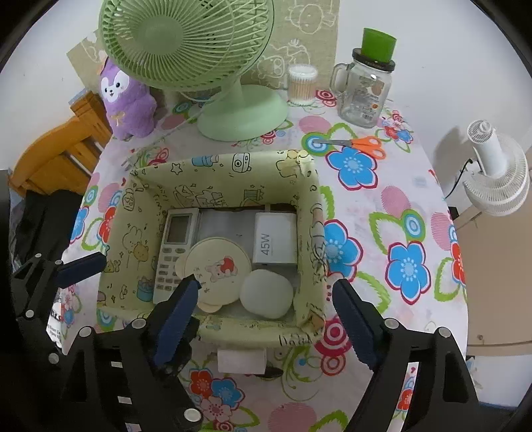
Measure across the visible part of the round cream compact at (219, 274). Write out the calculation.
True size ≈ 7.2 cm
Endpoints: (204, 239), (232, 302)
Size in the image = √((232 - 204)² + (302 - 239)²) = 69 px
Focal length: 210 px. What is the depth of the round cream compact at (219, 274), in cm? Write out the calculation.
Depth = focal length × true size / size in the image = 210 × 7.2 / 69 = 21.9 cm
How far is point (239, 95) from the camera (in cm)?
29.7
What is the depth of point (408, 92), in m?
0.332
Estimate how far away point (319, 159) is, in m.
0.287
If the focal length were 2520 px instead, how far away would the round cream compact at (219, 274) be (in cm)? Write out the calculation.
Depth = focal length × true size / size in the image = 2520 × 7.2 / 69 = 263.0 cm
